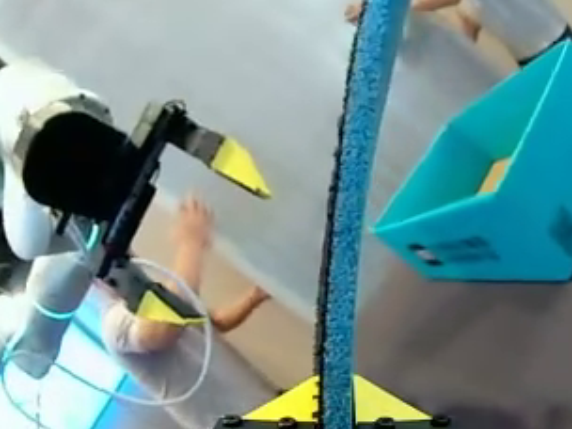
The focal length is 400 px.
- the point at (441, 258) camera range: 556 millimeters.
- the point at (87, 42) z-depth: 973 millimeters.
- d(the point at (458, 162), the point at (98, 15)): 1056 millimeters.
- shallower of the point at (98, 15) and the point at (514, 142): The point at (514, 142).
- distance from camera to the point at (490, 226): 383 millimeters.
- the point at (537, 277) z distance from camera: 390 millimeters.
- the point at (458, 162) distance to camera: 734 millimeters.
